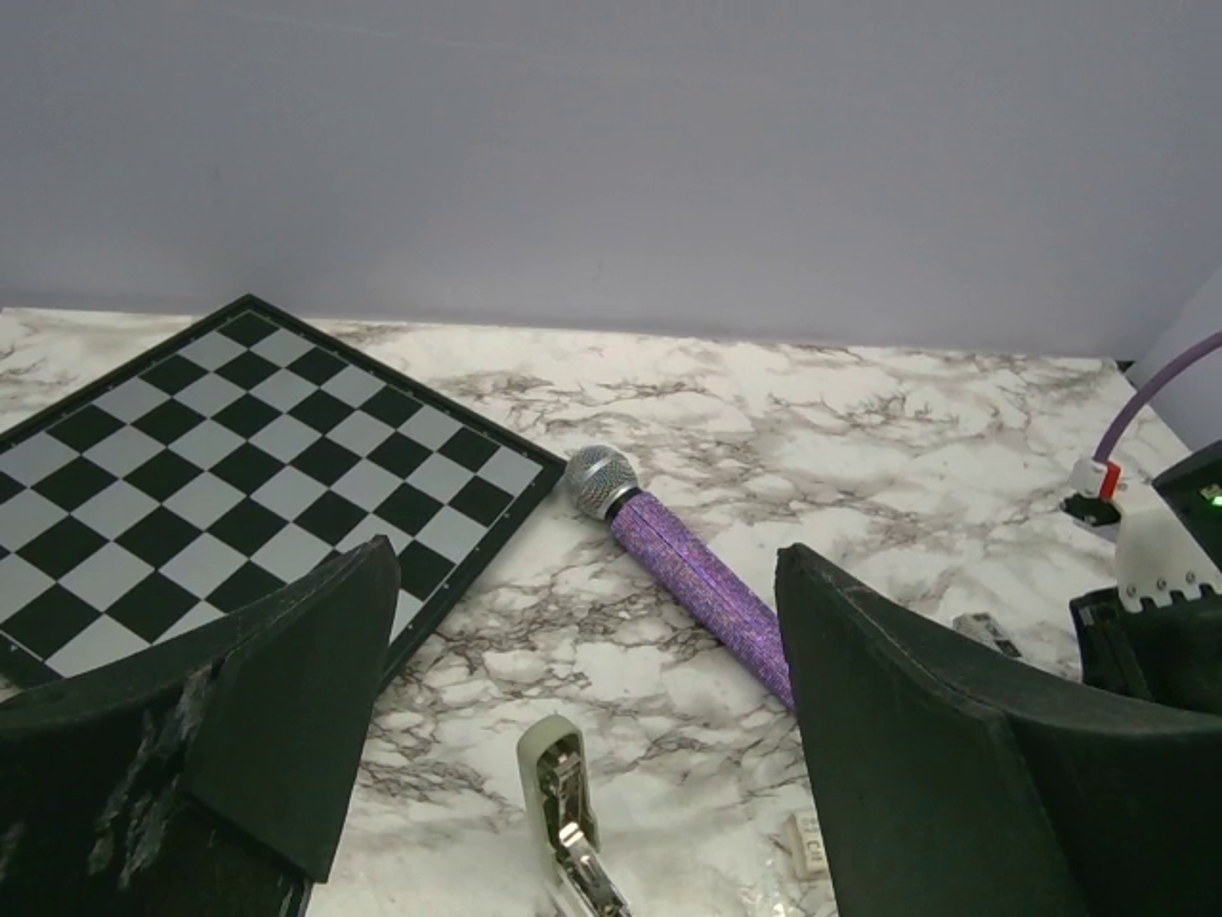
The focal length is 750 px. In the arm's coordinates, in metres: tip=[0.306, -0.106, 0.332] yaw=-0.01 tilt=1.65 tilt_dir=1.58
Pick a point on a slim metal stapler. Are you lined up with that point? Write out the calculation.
Slim metal stapler: at (560, 793)
Where the gripper would land, going straight down: below the picture
Gap right in the picture ≈ 0.025 m
Gap up in the picture ≈ 0.043 m
Picture right, in the arm's axes = (cos(yaw), sin(yaw)) = (cos(-0.01), sin(-0.01)) = (1.000, -0.010)
Picture up, in the arm's axes = (-sin(yaw), cos(yaw)) = (0.010, 1.000)
Move = gap right × picture right + gap up × picture up = 0.025 × (1.000, -0.010) + 0.043 × (0.010, 1.000) = (0.025, 0.043) m
Goal = tip + move = (0.306, -0.106) + (0.025, 0.043) = (0.331, -0.063) m
Distance to move = √(0.025² + 0.043²) = 0.050 m
Lined up (within 0.02 m)? 0.050 ≥ 0.02, so no
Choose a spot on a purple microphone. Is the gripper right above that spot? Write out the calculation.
Purple microphone: at (697, 583)
Where the gripper would land, going straight down: below the picture
Gap right in the picture ≈ 0.115 m
Gap up in the picture ≈ 0.205 m
Picture right, in the arm's axes = (cos(yaw), sin(yaw)) = (cos(-0.01), sin(-0.01)) = (1.000, -0.010)
Picture up, in the arm's axes = (-sin(yaw), cos(yaw)) = (0.010, 1.000)
Move = gap right × picture right + gap up × picture up = 0.115 × (1.000, -0.010) + 0.205 × (0.010, 1.000) = (0.117, 0.204) m
Goal = tip + move = (0.306, -0.106) + (0.117, 0.204) = (0.423, 0.098) m
Distance to move = √(0.117² + 0.204²) = 0.235 m
Lined up (within 0.02 m)? 0.235 ≥ 0.02, so no
